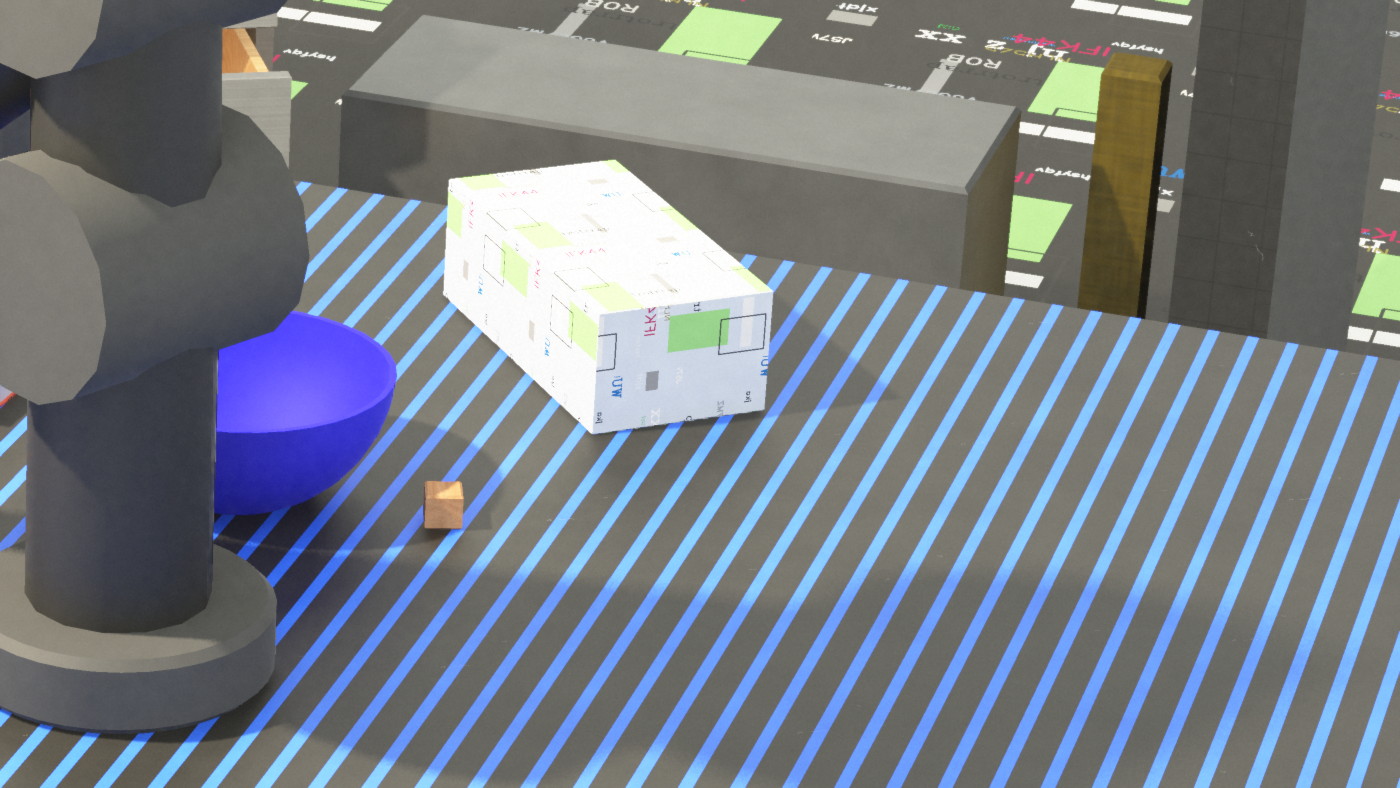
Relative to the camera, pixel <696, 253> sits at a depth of 2.54 metres.
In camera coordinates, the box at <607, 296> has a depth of 2.48 metres.
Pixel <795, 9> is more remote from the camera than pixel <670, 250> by 2.89 metres.
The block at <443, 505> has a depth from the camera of 2.38 metres.
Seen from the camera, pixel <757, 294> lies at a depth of 2.50 metres.
